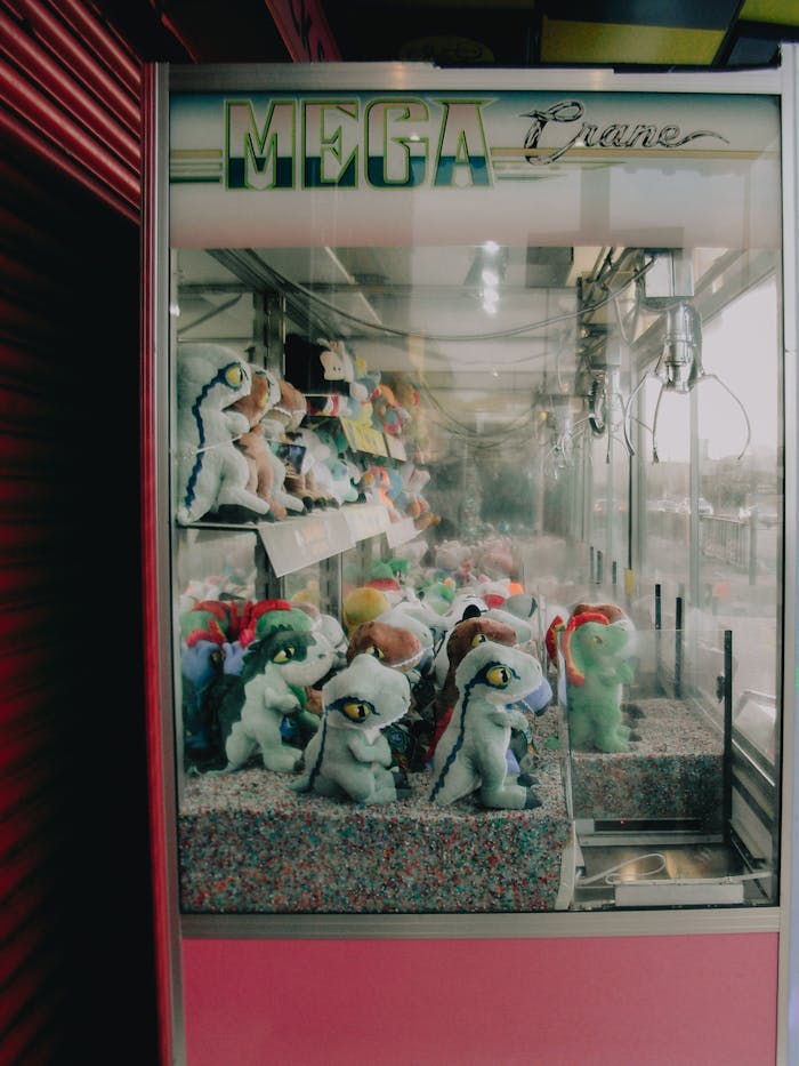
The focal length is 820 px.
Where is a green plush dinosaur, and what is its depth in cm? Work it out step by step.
Position in the image: (596, 681)
Endpoints: (594, 611), (599, 751)
Span in pixels = √((599 - 594)² + (751 - 611)²) = 140 px
Real span ≈ 20.8 cm
Depth = focal length × real span / span in pixels = 820 × 20.8 / 140 = 121.8 cm
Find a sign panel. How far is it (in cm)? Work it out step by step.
Position in the image: (471, 169)
Endpoints: (170, 169), (777, 169)
Span in pixels = 777 - 170 = 607 px
Real span ≈ 78.1 cm
Depth = focal length × real span / span in pixels = 820 × 78.1 / 607 = 105.5 cm
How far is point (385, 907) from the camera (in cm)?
110.4
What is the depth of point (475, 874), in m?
1.10
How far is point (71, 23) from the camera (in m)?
1.11
